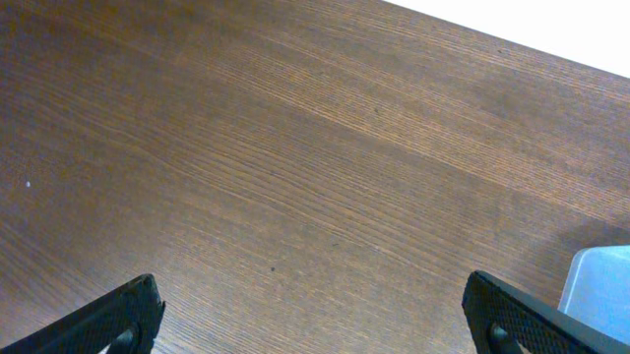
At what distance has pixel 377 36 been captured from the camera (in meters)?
0.338

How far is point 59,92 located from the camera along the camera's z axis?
0.347 metres

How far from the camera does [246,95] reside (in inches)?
13.18

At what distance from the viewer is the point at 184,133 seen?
33.2 cm

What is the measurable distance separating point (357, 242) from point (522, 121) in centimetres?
20.3

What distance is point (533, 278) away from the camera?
290 mm

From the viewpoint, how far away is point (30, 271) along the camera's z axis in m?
0.315

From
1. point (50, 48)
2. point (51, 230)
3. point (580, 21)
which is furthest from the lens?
point (50, 48)

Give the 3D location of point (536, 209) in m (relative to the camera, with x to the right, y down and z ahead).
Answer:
(0.209, 0.030, 0.300)

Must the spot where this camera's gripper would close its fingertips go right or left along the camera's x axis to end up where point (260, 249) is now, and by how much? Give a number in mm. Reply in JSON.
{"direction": "left", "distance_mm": 53}

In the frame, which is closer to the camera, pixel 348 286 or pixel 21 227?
pixel 348 286

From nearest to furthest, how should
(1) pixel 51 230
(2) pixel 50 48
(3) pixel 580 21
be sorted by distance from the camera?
1. (3) pixel 580 21
2. (1) pixel 51 230
3. (2) pixel 50 48

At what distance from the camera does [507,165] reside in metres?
0.309

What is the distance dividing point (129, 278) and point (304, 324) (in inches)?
6.92

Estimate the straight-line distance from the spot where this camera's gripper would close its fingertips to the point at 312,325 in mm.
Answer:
223

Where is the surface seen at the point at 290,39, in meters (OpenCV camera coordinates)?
(-0.027, -0.149, 0.343)

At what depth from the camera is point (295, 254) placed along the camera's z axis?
305 millimetres

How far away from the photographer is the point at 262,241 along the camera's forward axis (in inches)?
12.15

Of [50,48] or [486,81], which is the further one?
[50,48]

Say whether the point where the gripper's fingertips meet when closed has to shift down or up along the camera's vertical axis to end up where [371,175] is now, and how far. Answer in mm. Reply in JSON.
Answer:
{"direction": "up", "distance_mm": 36}

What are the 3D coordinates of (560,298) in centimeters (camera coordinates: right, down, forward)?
(22.1, 10.9, 28.6)

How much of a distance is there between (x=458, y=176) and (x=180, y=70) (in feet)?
1.013

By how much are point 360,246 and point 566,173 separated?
0.210 m

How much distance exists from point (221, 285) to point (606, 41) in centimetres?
42.2

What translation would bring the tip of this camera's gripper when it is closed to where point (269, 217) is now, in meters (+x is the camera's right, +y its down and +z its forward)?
(-0.045, 0.005, 0.217)

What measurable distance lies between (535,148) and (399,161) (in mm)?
134

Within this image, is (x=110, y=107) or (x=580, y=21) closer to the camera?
(x=580, y=21)
